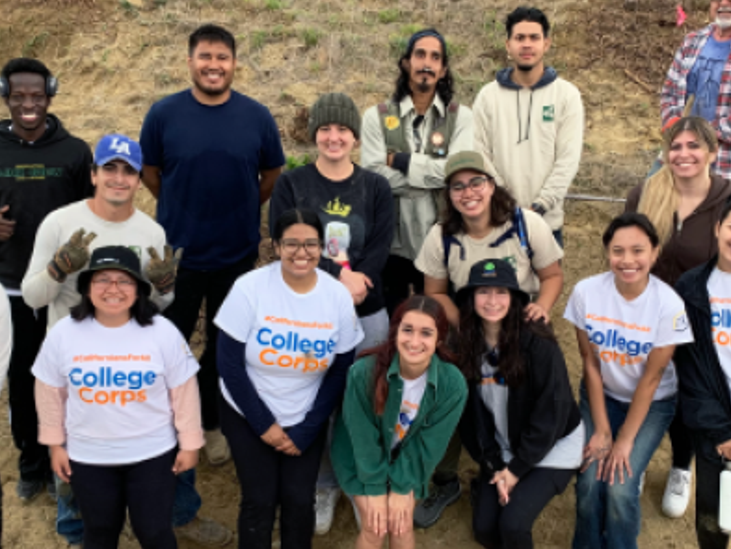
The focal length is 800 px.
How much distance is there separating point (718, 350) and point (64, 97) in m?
6.56

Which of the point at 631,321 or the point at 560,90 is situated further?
the point at 560,90

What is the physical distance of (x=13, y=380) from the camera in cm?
438

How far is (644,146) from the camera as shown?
7176 millimetres

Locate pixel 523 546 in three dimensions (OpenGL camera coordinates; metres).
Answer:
(0.76, -1.31, -3.79)

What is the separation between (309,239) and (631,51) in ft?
18.5

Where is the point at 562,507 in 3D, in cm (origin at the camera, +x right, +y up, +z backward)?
(120, -141, -476)

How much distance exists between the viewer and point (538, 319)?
377 centimetres

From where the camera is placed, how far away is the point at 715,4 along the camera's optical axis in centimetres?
479

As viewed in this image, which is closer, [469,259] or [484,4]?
[469,259]

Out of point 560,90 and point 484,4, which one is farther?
point 484,4

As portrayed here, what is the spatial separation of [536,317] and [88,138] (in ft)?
16.5

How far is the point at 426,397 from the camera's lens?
139 inches

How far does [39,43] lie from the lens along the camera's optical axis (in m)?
8.24

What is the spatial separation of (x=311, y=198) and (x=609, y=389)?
1808 mm

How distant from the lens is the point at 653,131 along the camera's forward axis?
24.0 ft

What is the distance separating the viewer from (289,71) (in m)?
7.95

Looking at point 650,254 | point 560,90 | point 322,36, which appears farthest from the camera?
point 322,36

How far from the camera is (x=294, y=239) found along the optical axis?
11.7 feet

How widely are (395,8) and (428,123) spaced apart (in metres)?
4.59

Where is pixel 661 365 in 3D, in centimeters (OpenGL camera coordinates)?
(140, -43, -373)

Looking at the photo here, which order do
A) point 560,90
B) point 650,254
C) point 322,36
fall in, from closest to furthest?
point 650,254
point 560,90
point 322,36

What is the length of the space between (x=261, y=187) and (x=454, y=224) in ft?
4.27
